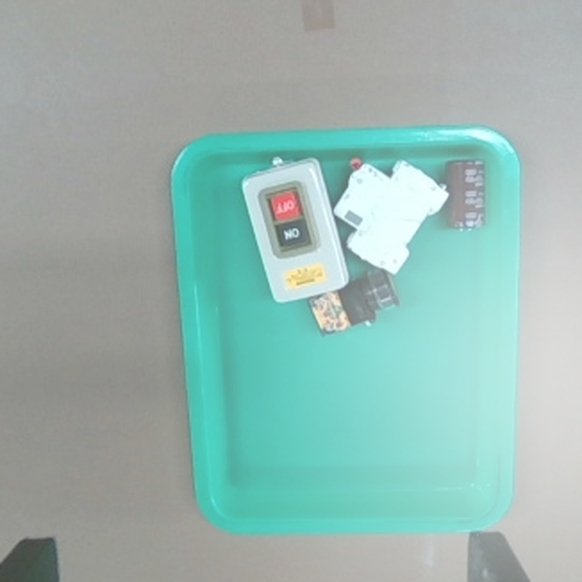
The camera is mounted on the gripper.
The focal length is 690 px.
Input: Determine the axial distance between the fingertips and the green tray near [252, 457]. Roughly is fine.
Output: About 17 inches
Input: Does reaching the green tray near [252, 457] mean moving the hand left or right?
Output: Left
